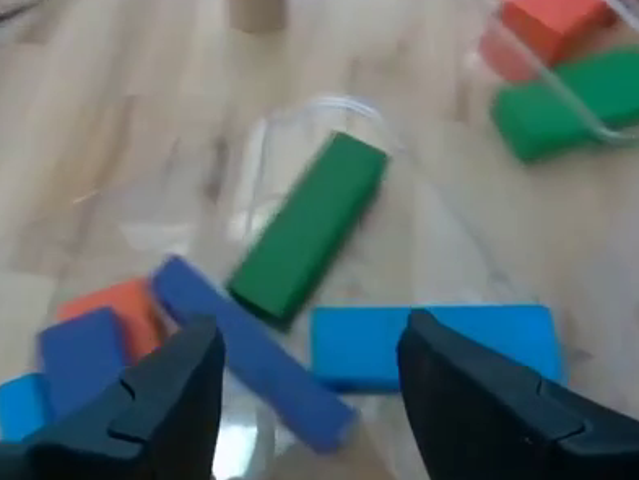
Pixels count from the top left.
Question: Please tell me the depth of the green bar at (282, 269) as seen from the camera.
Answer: 17.9 centimetres.

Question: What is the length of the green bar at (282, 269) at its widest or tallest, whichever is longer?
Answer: 7.5 centimetres.

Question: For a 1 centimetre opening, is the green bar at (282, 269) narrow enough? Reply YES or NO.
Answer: NO.

